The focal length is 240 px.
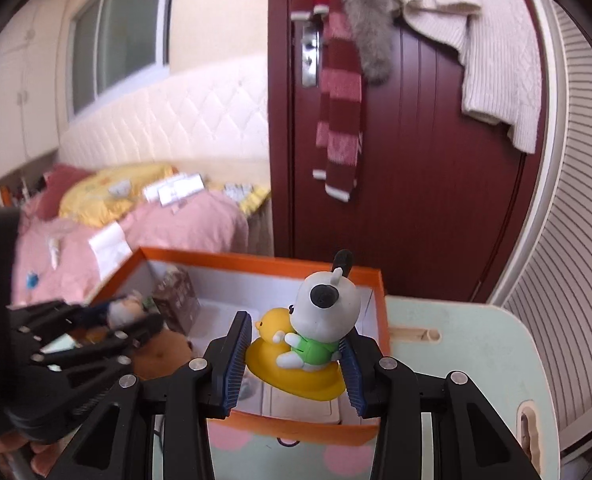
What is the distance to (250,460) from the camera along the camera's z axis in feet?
0.38

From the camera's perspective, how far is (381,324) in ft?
0.50

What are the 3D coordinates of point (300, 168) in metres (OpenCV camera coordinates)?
(0.013, -0.210, 0.694)

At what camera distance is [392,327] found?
0.22 metres

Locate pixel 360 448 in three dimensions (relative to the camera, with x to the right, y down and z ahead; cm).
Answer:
(4.7, 14.9, 12.3)

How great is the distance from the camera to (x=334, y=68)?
0.44 meters

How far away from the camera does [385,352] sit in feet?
0.43

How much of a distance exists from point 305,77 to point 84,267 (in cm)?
75.4

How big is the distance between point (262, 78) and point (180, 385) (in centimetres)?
73.2

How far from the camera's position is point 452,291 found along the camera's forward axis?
697mm

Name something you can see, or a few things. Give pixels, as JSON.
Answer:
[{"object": "yellow duck swim ring", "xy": [312, 333]}]

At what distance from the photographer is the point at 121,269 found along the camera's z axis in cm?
19.4

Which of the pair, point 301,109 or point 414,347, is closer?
point 414,347

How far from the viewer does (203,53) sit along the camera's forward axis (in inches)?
23.00

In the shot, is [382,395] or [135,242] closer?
[382,395]

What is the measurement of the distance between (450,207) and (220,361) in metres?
0.70

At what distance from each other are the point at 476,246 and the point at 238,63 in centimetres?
90.3

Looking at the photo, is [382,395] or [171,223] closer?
[382,395]
